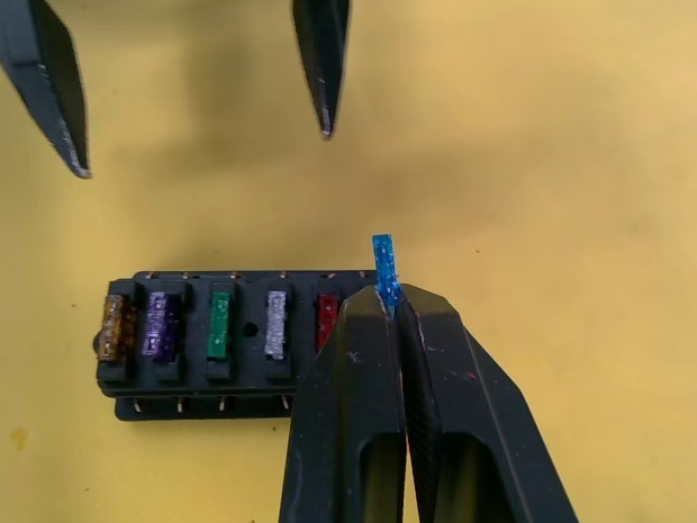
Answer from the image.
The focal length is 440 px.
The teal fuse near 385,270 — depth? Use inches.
The camera sees the teal fuse near 385,270 at a depth of 4.0 in.
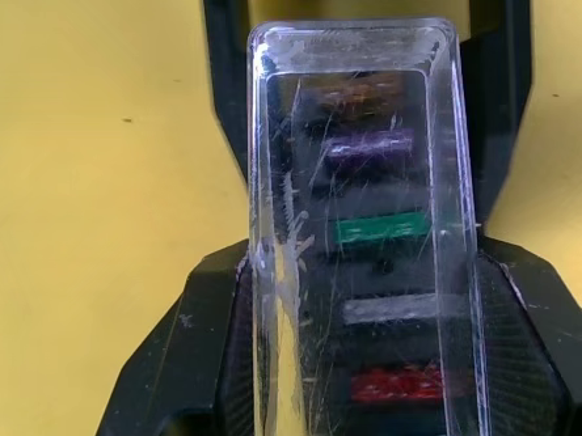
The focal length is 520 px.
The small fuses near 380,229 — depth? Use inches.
The camera sees the small fuses near 380,229 at a depth of 3.9 in.
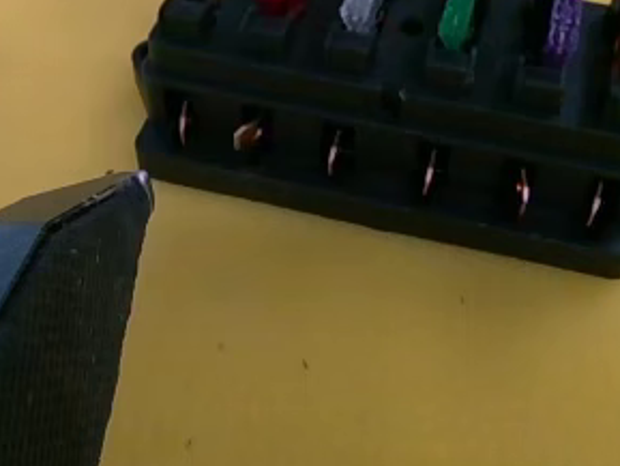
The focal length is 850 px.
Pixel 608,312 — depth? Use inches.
The camera sees pixel 608,312 at a depth of 6.0 in.
